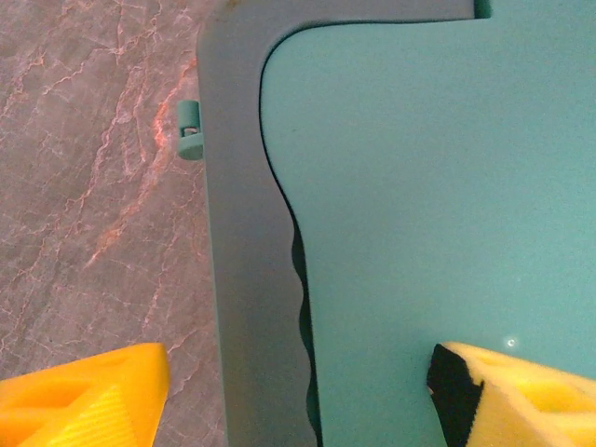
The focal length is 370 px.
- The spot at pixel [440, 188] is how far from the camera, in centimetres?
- 9.6cm.
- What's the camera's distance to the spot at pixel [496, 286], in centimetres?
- 9.5cm.
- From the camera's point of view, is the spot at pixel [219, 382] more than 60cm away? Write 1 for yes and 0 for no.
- 0
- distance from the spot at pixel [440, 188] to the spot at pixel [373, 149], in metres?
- 0.020m.
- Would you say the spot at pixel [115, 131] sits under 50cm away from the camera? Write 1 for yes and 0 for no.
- 1
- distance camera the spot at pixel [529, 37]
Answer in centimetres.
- 10.0cm.
